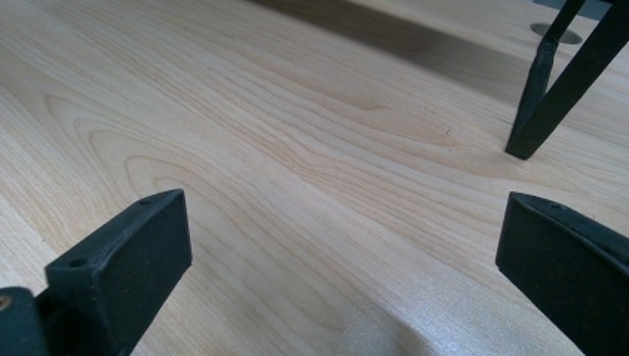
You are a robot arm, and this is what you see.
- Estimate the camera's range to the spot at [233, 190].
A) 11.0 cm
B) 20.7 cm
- B
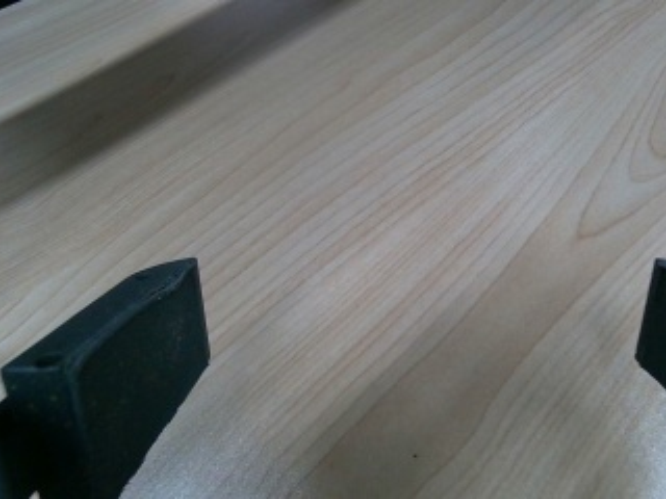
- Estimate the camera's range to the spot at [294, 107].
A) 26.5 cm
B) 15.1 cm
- A
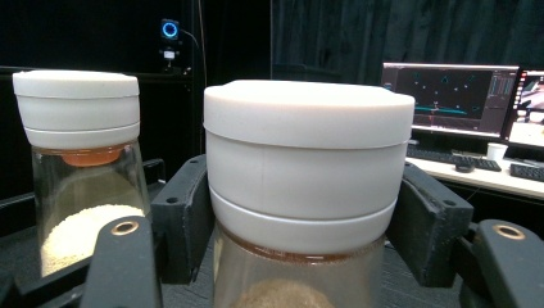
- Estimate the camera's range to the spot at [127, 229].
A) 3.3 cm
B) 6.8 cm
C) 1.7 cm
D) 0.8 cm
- B
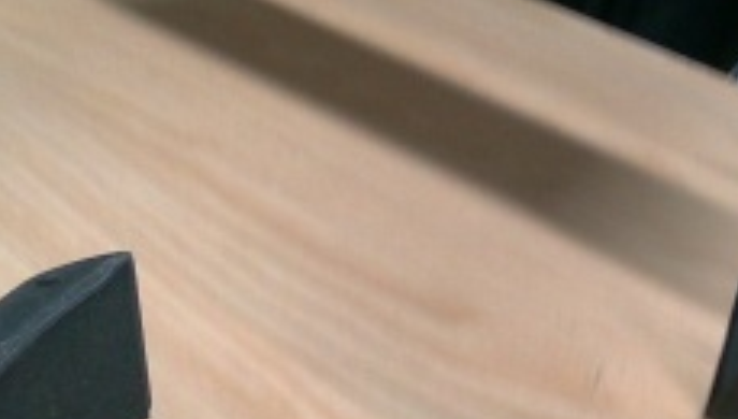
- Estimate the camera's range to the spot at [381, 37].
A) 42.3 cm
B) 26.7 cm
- A
